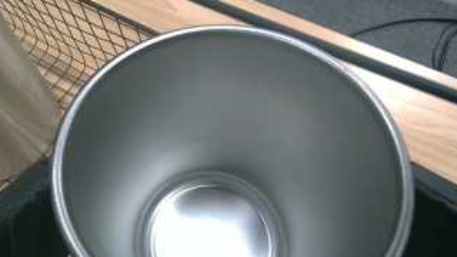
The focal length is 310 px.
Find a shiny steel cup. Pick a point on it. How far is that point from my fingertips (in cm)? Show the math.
Where the fingertips would meet: pixel (218, 164), depth ≈ 11.2 cm
Shiny steel cup: pixel (230, 173), depth ≈ 12.2 cm
Forward = object depth − fingertip depth = 12.2 − 11.2 = 1.0 cm
Right of the fingertips ≈ 0.6 cm
Down from the fingertips ≈ 0.4 cm
Distance = √(forward² + right² + down²) = √(1.0² + 0.6² + 0.4²) = 1.2 cm
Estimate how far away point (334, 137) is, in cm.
8.9
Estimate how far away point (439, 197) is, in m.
0.068
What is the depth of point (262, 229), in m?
0.118
